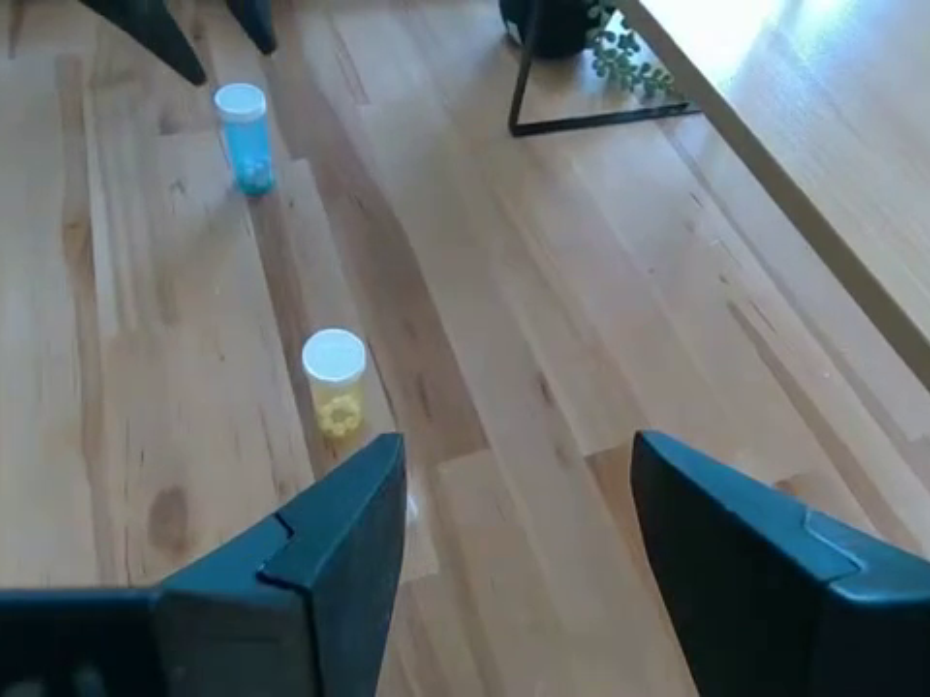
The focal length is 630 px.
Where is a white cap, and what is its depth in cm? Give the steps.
Position in the image: (239, 97)
Edges: (214, 102), (264, 102)
Apparent size = 264 - 214 = 50 px
Physical size ≈ 2.6 cm
Distance from the camera = focal length × physical size / apparent size = 630 × 2.6 / 50 = 32.8 cm
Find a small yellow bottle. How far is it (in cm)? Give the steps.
Position in the image: (334, 349)
Edges: (309, 384), (361, 384)
Apparent size = 361 - 309 = 52 px
Physical size ≈ 2.2 cm
Distance from the camera = focal length × physical size / apparent size = 630 × 2.2 / 52 = 26.7 cm
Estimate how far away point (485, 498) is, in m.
0.30
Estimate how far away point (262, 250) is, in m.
0.37
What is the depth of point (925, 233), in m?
0.23
